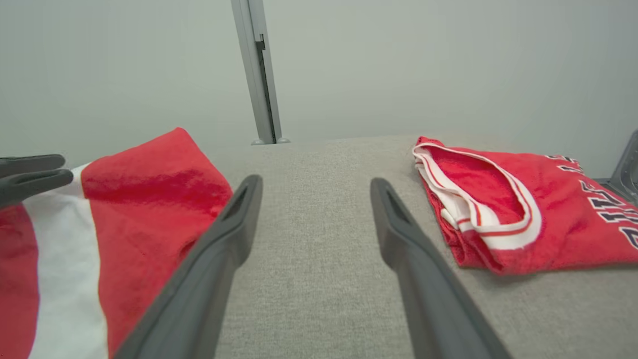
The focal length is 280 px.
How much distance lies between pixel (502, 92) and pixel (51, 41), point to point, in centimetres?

107.2

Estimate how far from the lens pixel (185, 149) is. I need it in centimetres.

21.7

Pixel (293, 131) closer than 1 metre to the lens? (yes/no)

yes

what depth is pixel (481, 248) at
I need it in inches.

7.8

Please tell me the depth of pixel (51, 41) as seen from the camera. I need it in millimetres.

593

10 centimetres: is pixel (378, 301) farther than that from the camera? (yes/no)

yes

